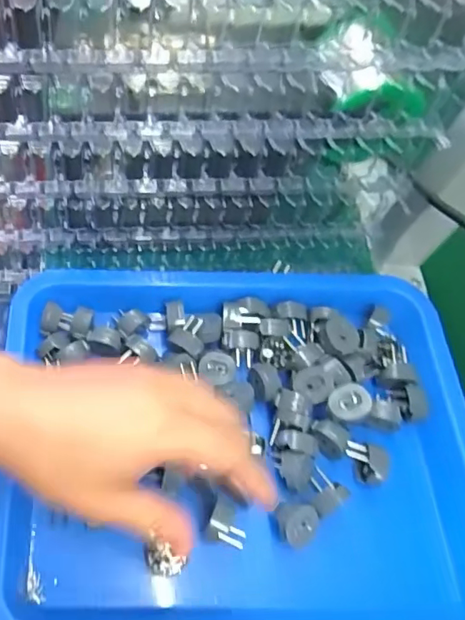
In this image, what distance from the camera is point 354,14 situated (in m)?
0.314

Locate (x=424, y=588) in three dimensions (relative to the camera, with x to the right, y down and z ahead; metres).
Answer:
(0.118, 0.181, 0.364)

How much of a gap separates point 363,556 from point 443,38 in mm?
324

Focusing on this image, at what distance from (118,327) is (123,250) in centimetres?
6.3

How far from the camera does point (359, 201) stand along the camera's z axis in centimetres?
42.1

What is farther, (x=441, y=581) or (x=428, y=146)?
(x=428, y=146)

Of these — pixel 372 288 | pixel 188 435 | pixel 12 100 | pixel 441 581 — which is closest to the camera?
pixel 188 435

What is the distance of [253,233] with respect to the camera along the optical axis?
0.413 m

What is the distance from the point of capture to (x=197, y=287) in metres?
0.423

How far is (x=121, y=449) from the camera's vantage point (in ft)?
0.797

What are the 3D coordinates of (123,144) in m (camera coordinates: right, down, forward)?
(-0.074, -0.106, 0.337)

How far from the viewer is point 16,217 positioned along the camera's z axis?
36.1cm

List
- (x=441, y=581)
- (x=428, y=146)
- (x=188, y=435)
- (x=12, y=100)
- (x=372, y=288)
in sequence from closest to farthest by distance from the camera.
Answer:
(x=188, y=435) → (x=12, y=100) → (x=441, y=581) → (x=428, y=146) → (x=372, y=288)

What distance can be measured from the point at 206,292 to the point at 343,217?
0.116 metres

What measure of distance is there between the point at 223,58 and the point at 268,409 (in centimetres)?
23.7

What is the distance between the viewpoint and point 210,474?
35.8 centimetres

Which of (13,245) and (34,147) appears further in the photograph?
(13,245)

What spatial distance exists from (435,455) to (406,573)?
87 millimetres

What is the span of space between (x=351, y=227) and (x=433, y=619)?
271 mm

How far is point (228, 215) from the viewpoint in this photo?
1.333 feet

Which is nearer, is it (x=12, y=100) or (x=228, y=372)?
(x=12, y=100)

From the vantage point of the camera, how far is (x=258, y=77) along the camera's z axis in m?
0.320

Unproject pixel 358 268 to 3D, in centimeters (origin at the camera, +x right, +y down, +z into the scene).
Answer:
(9.6, -3.2, 47.0)
